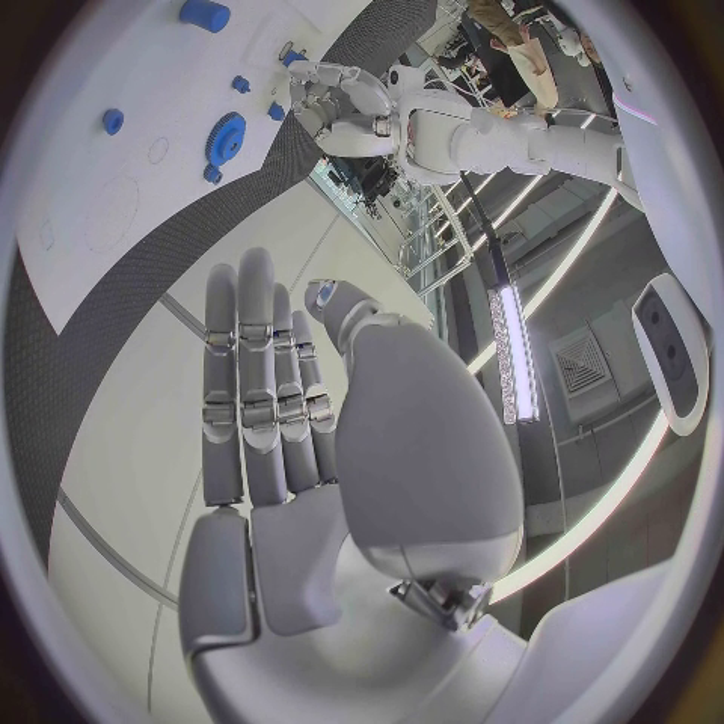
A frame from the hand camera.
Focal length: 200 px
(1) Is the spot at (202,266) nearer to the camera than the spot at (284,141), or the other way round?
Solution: The spot at (284,141)
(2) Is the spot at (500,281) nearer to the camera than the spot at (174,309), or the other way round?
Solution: The spot at (500,281)
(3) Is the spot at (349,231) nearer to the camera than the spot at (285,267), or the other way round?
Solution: The spot at (285,267)
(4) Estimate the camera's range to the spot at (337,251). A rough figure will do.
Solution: 132 cm
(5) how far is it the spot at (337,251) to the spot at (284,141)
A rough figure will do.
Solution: 104 cm
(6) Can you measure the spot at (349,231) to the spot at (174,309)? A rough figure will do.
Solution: 122 cm
